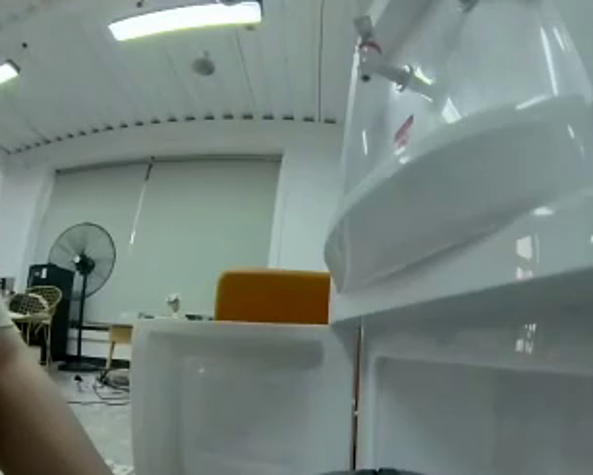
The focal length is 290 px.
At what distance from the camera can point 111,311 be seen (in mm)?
3409

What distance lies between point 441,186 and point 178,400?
0.404 metres

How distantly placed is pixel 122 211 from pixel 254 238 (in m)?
1.838

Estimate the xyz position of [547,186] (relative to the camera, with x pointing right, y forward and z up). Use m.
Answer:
(0.074, 0.071, 0.021)

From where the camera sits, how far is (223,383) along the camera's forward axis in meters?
0.344

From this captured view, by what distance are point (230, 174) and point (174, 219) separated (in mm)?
842

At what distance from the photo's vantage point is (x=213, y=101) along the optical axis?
345.6cm

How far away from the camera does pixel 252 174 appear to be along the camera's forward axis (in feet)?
12.243

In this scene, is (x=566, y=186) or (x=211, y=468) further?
(x=211, y=468)

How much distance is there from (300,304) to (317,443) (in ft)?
1.220

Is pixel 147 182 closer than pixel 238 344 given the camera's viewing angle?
No

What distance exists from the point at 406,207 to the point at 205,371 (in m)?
0.337

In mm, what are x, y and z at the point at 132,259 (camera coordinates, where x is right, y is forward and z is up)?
(-2005, 3587, -182)

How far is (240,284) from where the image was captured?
67.9 centimetres

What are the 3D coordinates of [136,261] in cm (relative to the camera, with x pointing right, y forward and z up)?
(-194.8, 357.2, -20.8)

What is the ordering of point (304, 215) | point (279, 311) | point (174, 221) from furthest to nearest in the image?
point (174, 221) → point (304, 215) → point (279, 311)

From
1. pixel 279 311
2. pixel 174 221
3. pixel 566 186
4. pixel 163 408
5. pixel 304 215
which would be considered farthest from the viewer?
pixel 174 221

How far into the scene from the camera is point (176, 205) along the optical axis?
12.246 ft

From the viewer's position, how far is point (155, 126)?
389.2 centimetres

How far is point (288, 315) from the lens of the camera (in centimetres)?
64.5

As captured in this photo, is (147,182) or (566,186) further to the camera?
(147,182)

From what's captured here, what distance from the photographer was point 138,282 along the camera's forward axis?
348.3 cm

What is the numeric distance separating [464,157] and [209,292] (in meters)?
3.451
